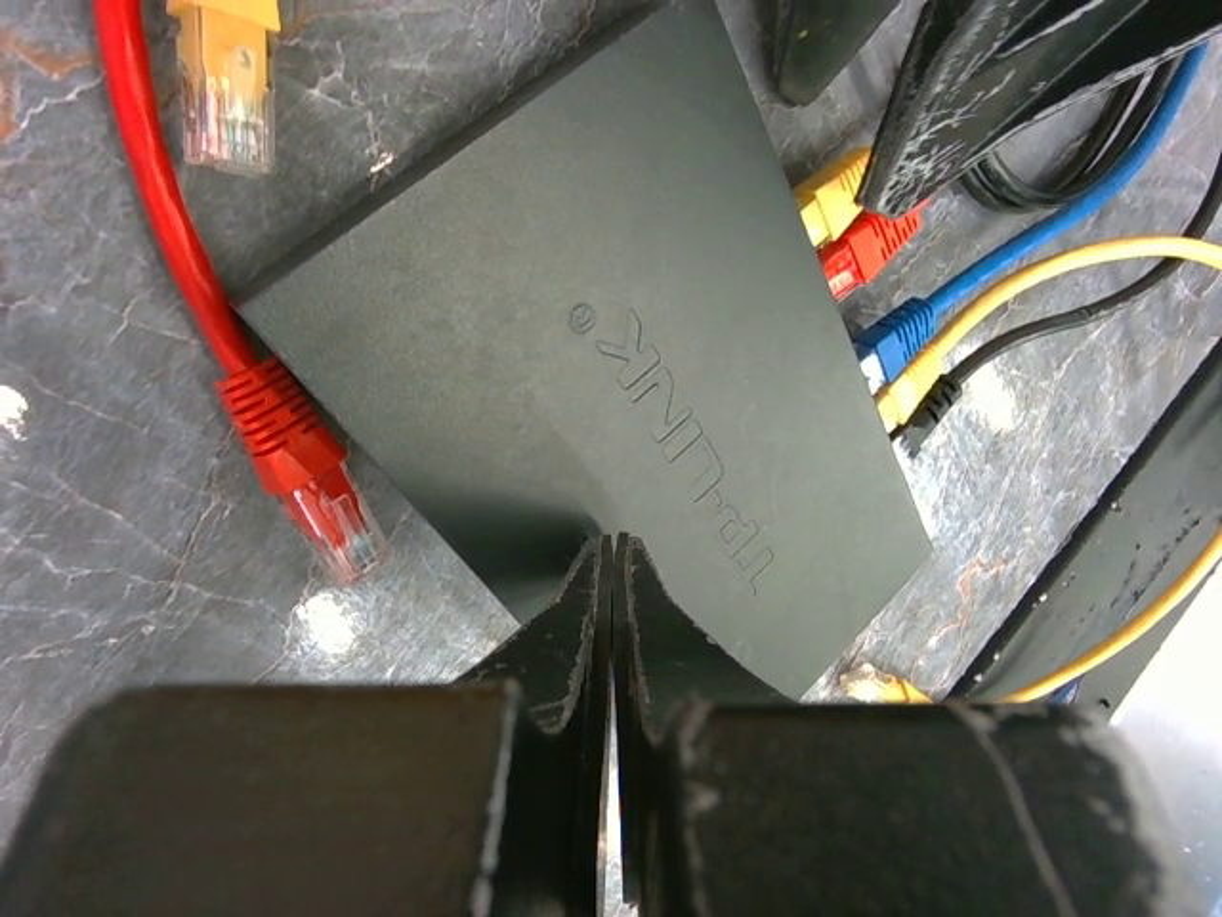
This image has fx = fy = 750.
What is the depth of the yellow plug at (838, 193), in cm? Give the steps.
True span ≈ 1.4 cm
Opposite edges: (823, 168), (854, 219)
Span in pixels = √((854 − 823)² + (219 − 168)²) = 60 px
Distance from the camera = focal length × true span / span in pixels = 750 × 1.4 / 60 = 17.5 cm
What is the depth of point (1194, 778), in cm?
45.0
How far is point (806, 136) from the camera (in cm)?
18.4
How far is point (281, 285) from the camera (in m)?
0.111
